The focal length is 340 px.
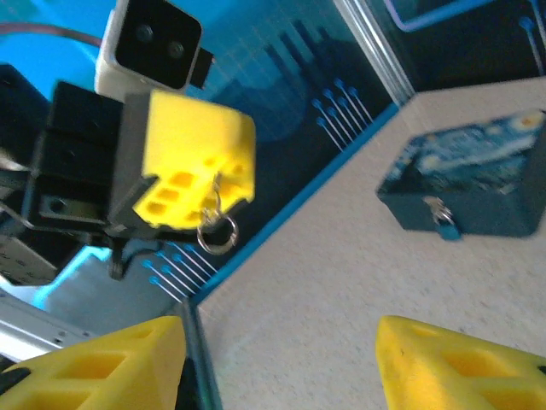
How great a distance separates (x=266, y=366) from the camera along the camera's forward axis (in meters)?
0.461

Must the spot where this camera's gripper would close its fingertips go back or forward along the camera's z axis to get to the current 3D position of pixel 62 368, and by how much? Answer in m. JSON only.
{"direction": "back", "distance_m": 0.027}

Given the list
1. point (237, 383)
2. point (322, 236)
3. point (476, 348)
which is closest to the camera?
point (476, 348)

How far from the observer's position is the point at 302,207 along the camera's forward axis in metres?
0.743

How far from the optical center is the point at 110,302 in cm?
74.9

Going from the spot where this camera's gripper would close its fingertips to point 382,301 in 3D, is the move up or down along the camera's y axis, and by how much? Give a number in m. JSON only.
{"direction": "down", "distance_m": 0.081}

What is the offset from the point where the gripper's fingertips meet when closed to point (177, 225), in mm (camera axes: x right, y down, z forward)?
(-46, -27, 61)

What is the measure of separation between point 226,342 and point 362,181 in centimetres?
38.9

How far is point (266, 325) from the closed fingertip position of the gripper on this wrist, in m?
0.459

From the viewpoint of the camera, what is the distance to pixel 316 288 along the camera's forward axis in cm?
51.4

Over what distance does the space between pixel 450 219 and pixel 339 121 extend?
0.485m

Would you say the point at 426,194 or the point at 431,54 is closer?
the point at 426,194

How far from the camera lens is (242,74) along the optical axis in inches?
28.44

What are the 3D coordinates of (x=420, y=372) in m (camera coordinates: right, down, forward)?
(0.029, 0.033, 0.067)

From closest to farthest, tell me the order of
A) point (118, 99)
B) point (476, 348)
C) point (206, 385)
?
1. point (476, 348)
2. point (118, 99)
3. point (206, 385)

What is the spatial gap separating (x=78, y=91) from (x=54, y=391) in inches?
5.49

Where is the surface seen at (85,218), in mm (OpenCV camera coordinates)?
(-89, 5, 157)

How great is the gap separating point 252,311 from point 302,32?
0.603 meters

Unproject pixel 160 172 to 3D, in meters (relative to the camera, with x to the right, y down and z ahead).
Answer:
(-0.040, -0.013, 0.118)

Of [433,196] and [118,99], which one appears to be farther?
[433,196]

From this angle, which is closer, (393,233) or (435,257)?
(435,257)

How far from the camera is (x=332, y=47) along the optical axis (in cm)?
77.0

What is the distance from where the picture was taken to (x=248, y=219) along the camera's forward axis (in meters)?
0.801

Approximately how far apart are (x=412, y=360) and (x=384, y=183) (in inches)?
16.45

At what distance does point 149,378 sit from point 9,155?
0.194 m

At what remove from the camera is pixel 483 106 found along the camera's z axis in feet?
1.889

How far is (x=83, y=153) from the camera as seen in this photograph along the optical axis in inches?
6.13
